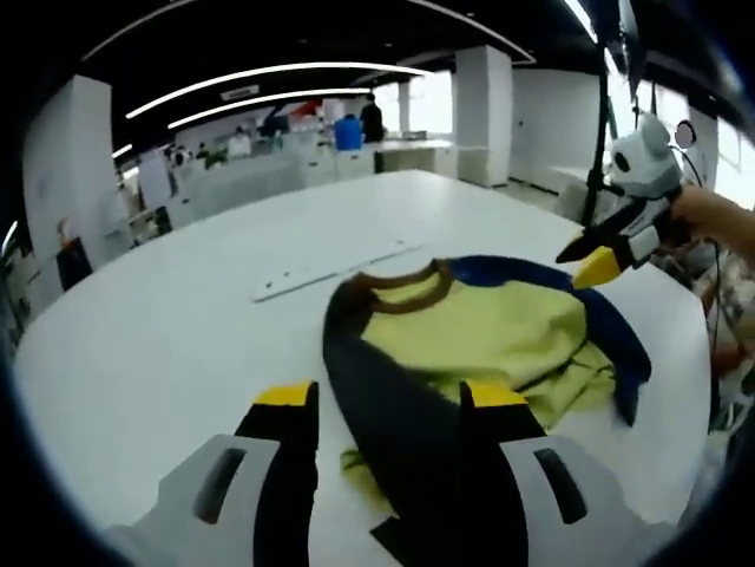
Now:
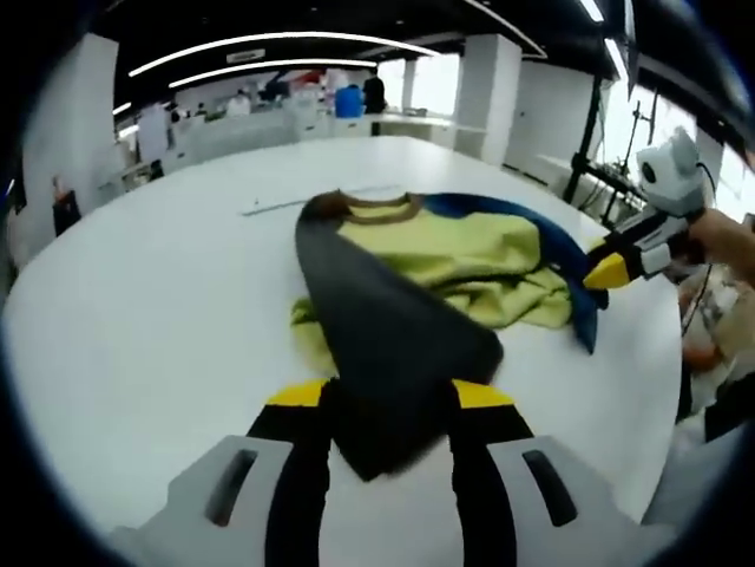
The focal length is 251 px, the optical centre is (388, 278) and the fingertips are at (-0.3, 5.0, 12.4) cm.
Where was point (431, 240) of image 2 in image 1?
[470, 328]
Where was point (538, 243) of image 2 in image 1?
[584, 320]
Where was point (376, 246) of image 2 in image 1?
[411, 348]
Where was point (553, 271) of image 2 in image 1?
[599, 347]
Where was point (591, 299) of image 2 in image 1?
[636, 377]
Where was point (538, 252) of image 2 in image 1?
[584, 328]
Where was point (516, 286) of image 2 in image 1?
[563, 372]
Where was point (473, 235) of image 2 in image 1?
[515, 315]
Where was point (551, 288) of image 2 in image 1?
[597, 368]
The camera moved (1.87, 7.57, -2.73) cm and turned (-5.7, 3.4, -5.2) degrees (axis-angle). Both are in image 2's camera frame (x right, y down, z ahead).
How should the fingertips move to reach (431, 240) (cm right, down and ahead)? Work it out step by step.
Match in image 1: (470, 328)
Lens distortion: small
With the camera's turn undone = (470, 328) rotated by (5.7, -3.4, 5.2) degrees = (449, 308)
Parallax in y = 308 - 240 = 68 px
Pixels from centre = 308 - 278 = 30 px
Depth = (focal length * move down - pixels from centre * move ahead) / parallax = (251 * 7.57 - 30 * (-2.73)) / 68 = (1900.07 - (-81.9)) / 68 = 1981.97 / 68 = 29.1 cm
Right of the camera = (x - centre x) * depth / focal length = (431 - 388) * 29.1 / 251 = 5.0 cm
Down from the camera = (y - centre y) * depth / focal length = (240 - 278) * 29.1 / 251 = -4.4 cm
From the fingertips = (right, down, depth) - fingertips = (5.0, -4.4, 29.1) - (-0.3, 5.0, 12.4) = (5.3, -9.4, 16.7) cm
Is that point where the fingertips would close? no
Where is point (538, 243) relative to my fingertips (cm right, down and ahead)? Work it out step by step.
Match in image 1: (584, 320)
Lens distortion: too large to triangulate
Depth: about 23.2 cm
Right of the camera: about 16.1 cm
Down from the camera: about -3.7 cm
From the fingertips = (right, down, depth) - fingertips = (16.1, -3.7, 23.2) - (-0.3, 5.0, 12.4) = (16.4, -8.7, 10.8) cm
Is that point where the fingertips would close? no
